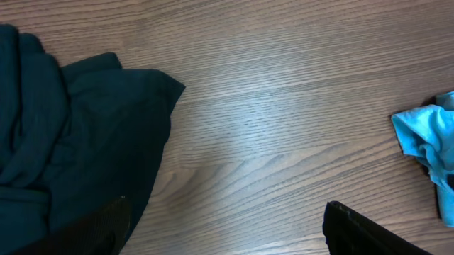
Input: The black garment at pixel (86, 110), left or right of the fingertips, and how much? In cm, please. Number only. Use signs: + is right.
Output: -18
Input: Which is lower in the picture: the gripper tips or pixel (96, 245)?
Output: pixel (96, 245)
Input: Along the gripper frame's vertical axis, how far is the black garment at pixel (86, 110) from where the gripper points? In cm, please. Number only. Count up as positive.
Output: -3
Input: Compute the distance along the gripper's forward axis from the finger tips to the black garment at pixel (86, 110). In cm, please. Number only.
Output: 19
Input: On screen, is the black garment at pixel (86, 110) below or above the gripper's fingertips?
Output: above
